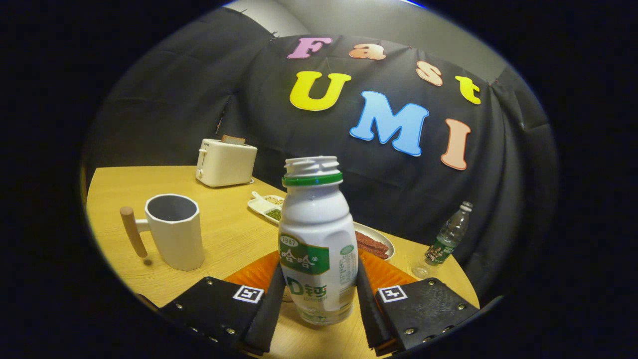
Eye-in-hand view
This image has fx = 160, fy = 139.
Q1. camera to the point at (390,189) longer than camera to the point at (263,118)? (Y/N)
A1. N

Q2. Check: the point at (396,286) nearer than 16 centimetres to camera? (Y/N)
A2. Y

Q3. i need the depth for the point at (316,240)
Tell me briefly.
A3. It's 8.7 centimetres away.

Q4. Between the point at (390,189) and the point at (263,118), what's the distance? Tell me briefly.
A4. About 79.6 centimetres, straight-line.

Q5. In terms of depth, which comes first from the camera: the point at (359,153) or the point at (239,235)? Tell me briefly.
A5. The point at (239,235) is the nearer one.

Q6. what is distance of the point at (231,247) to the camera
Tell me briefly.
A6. Roughly 23.6 centimetres from the viewpoint.

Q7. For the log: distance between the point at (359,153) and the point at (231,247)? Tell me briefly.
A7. It's about 63.8 centimetres.

